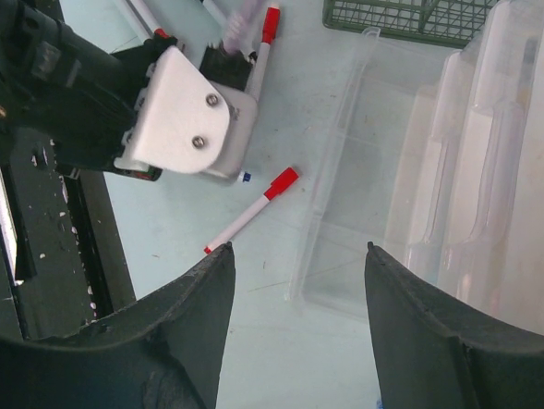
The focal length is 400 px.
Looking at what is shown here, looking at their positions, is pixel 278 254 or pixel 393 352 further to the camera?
pixel 278 254

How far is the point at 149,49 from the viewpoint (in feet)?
0.737

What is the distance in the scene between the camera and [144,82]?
0.723 feet

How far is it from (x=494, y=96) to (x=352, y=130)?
0.500ft

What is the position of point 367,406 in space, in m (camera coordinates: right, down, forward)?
(0.084, 0.178, 0.343)

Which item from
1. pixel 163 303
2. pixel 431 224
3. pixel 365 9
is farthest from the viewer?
pixel 365 9

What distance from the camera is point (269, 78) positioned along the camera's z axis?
1.229 feet

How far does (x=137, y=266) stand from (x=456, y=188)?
0.268 meters

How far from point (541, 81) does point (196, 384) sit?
0.589 feet

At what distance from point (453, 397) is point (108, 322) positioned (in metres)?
0.066

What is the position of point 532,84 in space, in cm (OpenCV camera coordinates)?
(11.8, -5.4, 17.0)

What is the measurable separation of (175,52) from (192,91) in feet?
0.061

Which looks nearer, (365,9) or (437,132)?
(437,132)

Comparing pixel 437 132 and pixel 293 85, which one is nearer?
pixel 437 132

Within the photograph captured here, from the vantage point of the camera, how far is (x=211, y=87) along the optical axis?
0.577ft

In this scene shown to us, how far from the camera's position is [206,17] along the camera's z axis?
381mm

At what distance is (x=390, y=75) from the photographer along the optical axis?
0.375 m

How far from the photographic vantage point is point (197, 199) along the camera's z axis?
36.3 centimetres

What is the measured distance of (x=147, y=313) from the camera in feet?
0.284

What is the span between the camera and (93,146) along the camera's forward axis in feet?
0.762

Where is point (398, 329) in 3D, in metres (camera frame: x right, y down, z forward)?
(0.032, 0.031, 0.097)

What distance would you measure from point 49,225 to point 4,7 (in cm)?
21.6

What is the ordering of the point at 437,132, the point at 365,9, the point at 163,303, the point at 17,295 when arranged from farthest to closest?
the point at 365,9
the point at 17,295
the point at 437,132
the point at 163,303
